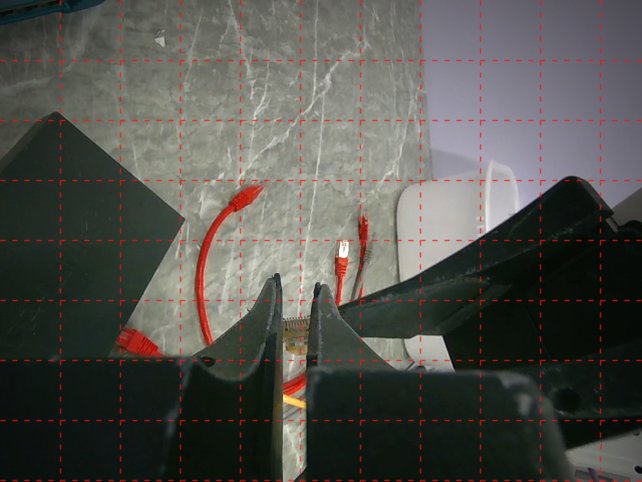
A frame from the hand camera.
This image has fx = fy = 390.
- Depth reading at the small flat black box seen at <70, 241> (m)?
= 0.22
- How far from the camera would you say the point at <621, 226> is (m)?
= 0.15
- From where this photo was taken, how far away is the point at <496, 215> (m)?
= 0.73
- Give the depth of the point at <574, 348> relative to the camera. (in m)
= 0.15
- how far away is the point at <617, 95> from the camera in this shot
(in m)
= 0.63
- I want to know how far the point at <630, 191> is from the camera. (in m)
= 0.64
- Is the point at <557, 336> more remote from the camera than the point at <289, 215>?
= no
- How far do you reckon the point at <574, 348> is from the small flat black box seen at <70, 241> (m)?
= 0.25
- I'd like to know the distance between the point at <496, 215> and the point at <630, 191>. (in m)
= 0.21
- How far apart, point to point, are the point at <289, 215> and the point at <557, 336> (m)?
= 0.29
